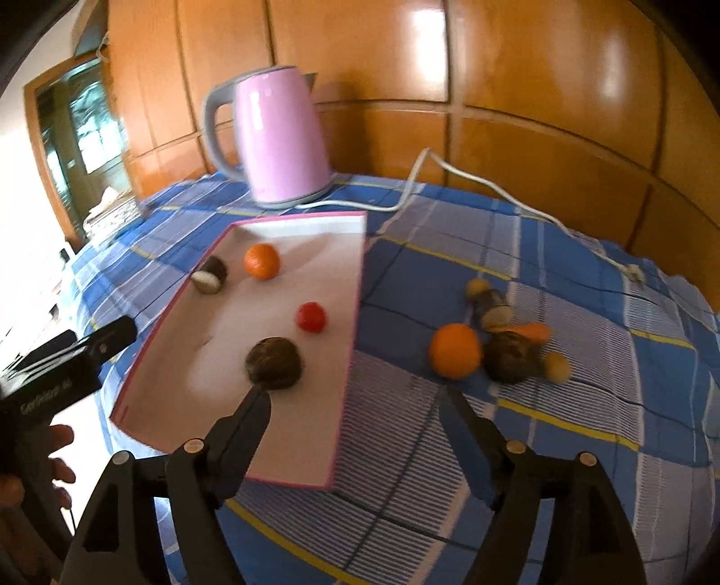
Answer this for the image: the pink-rimmed white tray at pixel (315, 450) closer to the camera than the small red fruit at pixel (312, 316)?

yes

Work out how far the dark brown round fruit at pixel (275, 362) is from the surface at (564, 470). (Unit: cm) Number only.

17.2

Tell me how far into the scene the surface at (406, 101) sits, measured from the camera. (Unit: cm) Number only.

37.3

What's the z-distance of the pink kettle at pixel (281, 140) from the camera (cm)? Number only.

34.0

How far is the small red fruit at pixel (312, 316) located from the pink kettle at pixel (281, 140) (cm)? Number only.

29.7

Say whether the surface at (564, 470) sits closer to the lens than the dark brown round fruit at pixel (275, 362) does.

yes

